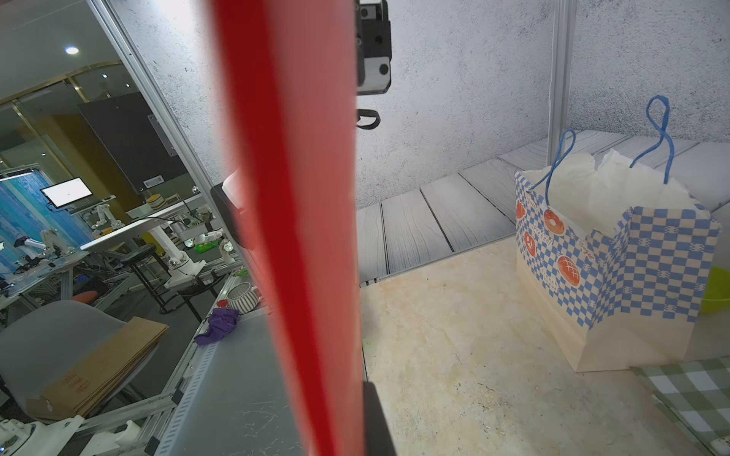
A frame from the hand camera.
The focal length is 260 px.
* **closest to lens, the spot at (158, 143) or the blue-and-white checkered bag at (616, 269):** The blue-and-white checkered bag at (616, 269).
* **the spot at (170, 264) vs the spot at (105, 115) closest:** The spot at (105, 115).
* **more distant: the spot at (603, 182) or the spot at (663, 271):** The spot at (603, 182).
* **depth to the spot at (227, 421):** 575 millimetres.
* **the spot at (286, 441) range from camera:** 502 millimetres.
